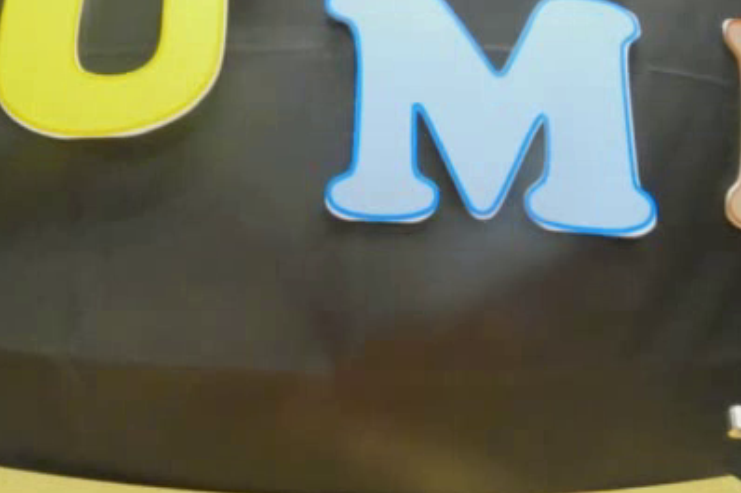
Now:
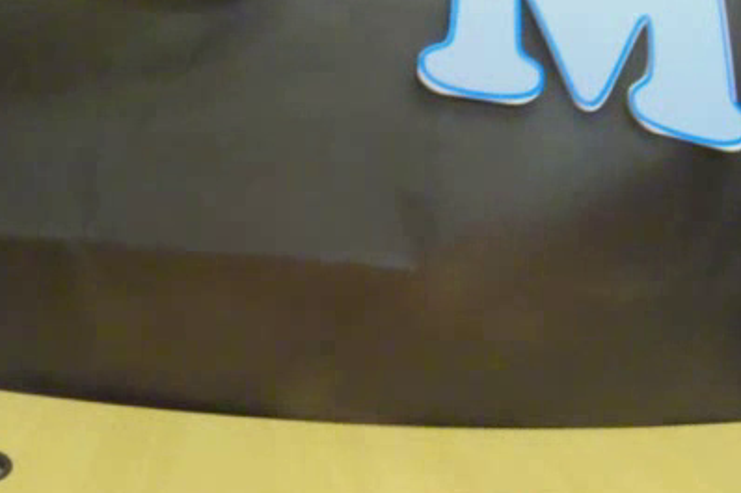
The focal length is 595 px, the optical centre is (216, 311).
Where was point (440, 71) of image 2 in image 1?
[344, 200]
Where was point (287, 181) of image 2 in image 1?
[222, 301]
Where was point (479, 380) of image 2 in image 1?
[405, 458]
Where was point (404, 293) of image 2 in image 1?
[327, 388]
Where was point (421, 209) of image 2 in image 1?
[336, 318]
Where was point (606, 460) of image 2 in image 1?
out of view
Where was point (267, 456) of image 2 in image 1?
out of view
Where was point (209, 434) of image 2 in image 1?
out of view
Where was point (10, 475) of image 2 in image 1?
out of view
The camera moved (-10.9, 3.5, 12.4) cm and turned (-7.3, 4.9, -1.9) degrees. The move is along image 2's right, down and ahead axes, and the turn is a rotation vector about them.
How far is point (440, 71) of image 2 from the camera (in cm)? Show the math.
Match in image 1: (344, 200)
Lens distortion: too large to triangulate
Depth ~ 46.5 cm
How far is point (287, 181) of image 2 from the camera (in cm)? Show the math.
Match in image 1: (222, 301)
Lens distortion: too large to triangulate
Depth ~ 50.5 cm
